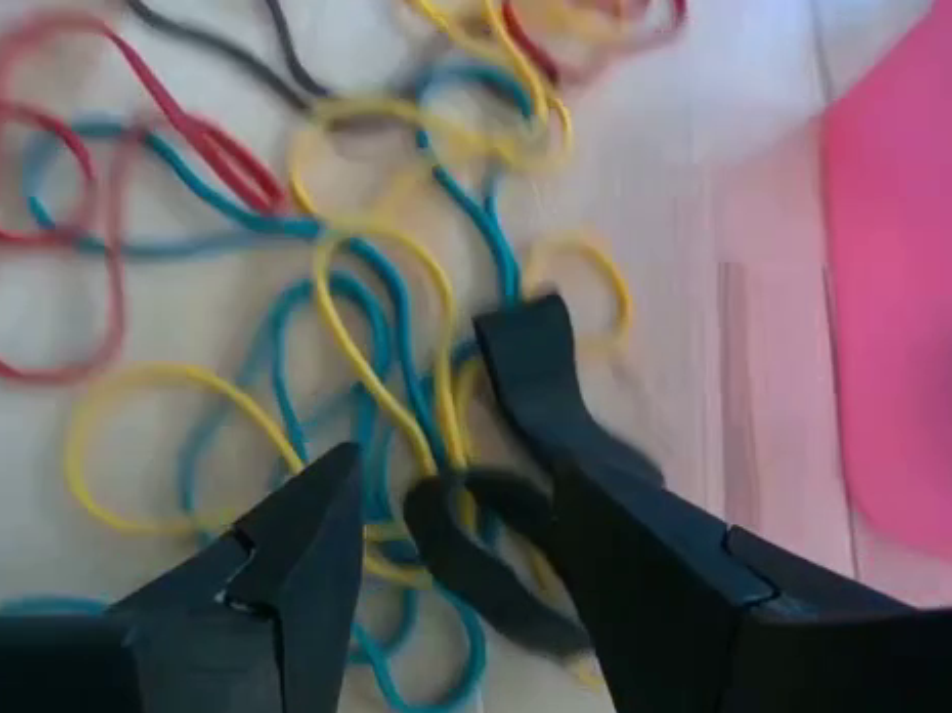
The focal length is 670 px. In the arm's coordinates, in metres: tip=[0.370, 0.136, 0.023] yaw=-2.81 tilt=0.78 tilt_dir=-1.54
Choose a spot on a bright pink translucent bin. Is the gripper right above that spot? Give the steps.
Bright pink translucent bin: at (944, 164)
Going straight down, the gripper lands at: (421, 509)
Gap right in the image ≈ 0.146 m
Gap up in the image ≈ 0.100 m
Image right, in the arm's axes = (cos(yaw), sin(yaw)) = (cos(-2.81), sin(-2.81)) = (-0.946, -0.326)
Image up, in the arm's axes = (-sin(yaw), cos(yaw)) = (0.326, -0.946)
Move = gap right × image right + gap up × image up = 0.146 × (-0.946, -0.326) + 0.100 × (0.326, -0.946) = (-0.106, -0.142) m
Target = tip + move = (0.370, 0.136) + (-0.106, -0.142) = (0.264, -0.006) m
Length of the move = √((-0.106)² + (-0.142)²) = 0.177 m
Lined up (within 0.02 m)? 0.177 ≥ 0.02, so no
